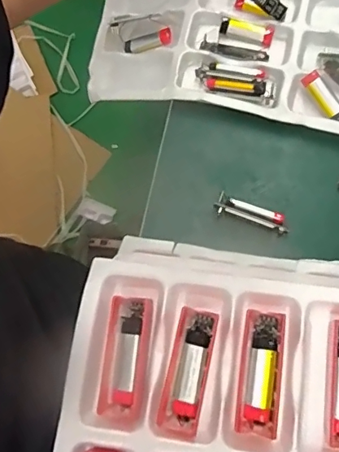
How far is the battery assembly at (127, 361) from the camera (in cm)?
33.1
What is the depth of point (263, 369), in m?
0.321
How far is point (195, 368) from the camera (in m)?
0.322
